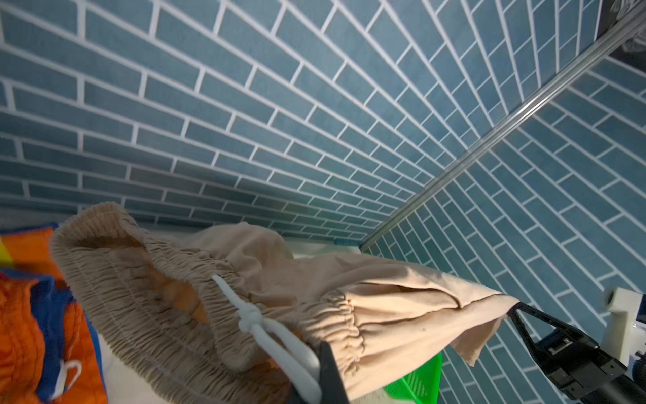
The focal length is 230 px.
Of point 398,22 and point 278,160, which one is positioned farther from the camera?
point 278,160

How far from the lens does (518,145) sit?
2.174 ft

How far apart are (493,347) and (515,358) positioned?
1.98 inches

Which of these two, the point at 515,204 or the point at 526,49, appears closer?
the point at 526,49

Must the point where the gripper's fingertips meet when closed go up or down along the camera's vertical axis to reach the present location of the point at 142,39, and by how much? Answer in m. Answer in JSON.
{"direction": "up", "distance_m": 0.253}

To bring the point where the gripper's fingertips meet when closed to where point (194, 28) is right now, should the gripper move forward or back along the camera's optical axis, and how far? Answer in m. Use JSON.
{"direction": "forward", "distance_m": 0.184}

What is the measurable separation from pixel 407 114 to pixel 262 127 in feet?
1.104

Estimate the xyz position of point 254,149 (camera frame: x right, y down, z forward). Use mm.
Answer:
(-122, -125, 451)

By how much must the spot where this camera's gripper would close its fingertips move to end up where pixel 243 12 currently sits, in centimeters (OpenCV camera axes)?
(-8.9, -29.1, 18.9)

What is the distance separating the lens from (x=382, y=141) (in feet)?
1.849

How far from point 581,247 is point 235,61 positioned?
2.787ft

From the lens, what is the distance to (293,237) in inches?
30.35

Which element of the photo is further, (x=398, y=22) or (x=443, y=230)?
(x=443, y=230)

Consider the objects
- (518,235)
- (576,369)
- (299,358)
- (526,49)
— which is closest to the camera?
(299,358)

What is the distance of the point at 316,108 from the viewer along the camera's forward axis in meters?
0.428

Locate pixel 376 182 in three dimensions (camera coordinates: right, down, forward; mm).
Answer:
(188, -99, 698)

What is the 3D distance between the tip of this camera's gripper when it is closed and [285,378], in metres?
0.069

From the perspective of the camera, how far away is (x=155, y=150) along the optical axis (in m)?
0.379

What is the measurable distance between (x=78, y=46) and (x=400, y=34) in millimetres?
441

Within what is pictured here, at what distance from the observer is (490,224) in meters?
0.691

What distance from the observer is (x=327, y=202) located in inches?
27.22

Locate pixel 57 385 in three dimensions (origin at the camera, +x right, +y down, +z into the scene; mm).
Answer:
(-322, 195, 279)

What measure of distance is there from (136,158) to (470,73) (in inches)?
26.60

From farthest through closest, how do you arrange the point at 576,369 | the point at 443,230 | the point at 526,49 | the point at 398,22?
the point at 443,230 → the point at 526,49 → the point at 398,22 → the point at 576,369

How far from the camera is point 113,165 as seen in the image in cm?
37.2

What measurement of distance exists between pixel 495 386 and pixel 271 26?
37.55 inches

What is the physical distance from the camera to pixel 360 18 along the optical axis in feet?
1.106
